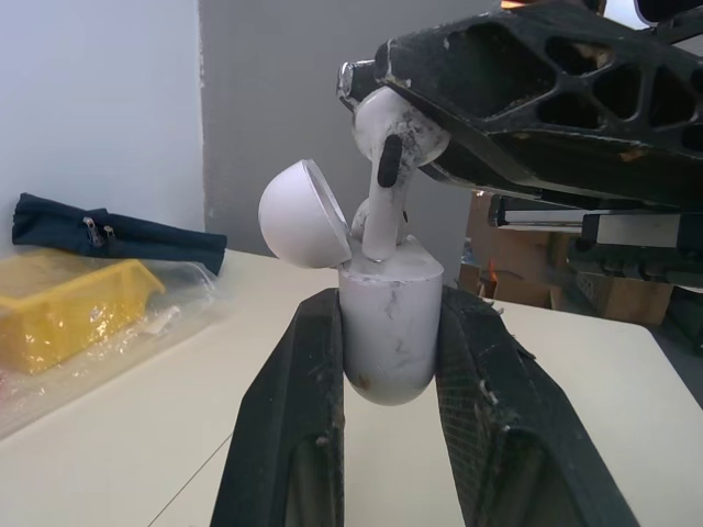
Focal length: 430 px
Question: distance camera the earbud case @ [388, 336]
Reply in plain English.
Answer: The earbud case @ [388, 336] is at a depth of 7.9 cm.

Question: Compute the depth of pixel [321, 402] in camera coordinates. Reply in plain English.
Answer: From the viewpoint of this photo, pixel [321, 402] is 6.2 cm away.

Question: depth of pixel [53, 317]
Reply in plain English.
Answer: The camera depth at pixel [53, 317] is 37.9 cm.

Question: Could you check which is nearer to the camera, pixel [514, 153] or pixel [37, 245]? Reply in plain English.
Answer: Of the two, pixel [514, 153] and pixel [37, 245], the one nearest the camera is pixel [514, 153].

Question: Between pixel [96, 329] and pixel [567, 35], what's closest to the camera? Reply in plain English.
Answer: The nearer to the camera, of pixel [96, 329] and pixel [567, 35], is pixel [567, 35].

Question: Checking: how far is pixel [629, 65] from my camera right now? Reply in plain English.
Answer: Pixel [629, 65] is at a depth of 6.3 cm.

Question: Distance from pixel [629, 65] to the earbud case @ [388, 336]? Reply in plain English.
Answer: Straight-line distance, the earbud case @ [388, 336] to pixel [629, 65]: 5.6 cm.

